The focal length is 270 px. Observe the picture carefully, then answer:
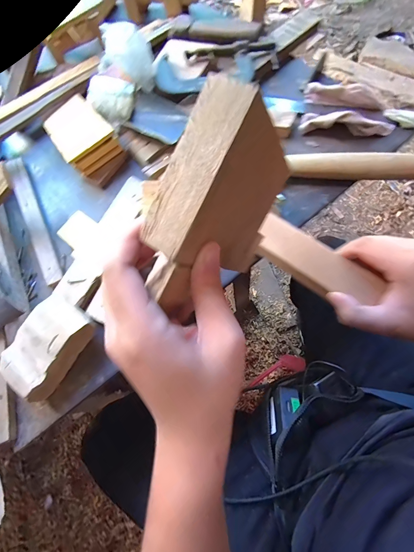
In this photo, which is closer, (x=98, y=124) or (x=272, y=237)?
(x=272, y=237)

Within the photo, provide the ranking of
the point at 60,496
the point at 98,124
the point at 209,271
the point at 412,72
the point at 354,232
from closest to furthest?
the point at 209,271
the point at 98,124
the point at 60,496
the point at 354,232
the point at 412,72

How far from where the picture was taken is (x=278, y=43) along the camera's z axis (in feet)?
1.45

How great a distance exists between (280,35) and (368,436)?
2.023 feet

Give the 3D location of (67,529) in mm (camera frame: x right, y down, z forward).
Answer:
(-401, 729, 782)

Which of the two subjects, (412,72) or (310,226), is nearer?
(310,226)

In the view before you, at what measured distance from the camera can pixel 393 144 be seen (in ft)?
1.23

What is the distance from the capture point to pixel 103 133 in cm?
39.0

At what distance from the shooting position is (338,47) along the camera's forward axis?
163.2cm

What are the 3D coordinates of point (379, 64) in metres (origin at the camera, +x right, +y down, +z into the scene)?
(0.965, -1.179, 1.516)

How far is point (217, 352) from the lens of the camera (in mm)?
156

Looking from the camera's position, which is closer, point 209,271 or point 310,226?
point 209,271

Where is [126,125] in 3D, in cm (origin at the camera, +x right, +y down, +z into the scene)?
(-12.4, -23.3, 41.9)

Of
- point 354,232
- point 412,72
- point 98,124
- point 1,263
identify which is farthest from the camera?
point 412,72

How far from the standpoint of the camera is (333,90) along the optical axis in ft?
1.27

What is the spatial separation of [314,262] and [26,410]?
14.17 inches

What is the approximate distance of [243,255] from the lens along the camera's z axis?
24.3 centimetres

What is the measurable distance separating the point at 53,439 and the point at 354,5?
2.74 metres

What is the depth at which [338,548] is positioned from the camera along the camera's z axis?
26.0 centimetres

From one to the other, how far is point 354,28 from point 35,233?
2288 millimetres

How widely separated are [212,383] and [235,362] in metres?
0.02

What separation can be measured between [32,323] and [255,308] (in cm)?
80.7

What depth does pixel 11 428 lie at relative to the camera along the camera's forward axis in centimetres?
29.7
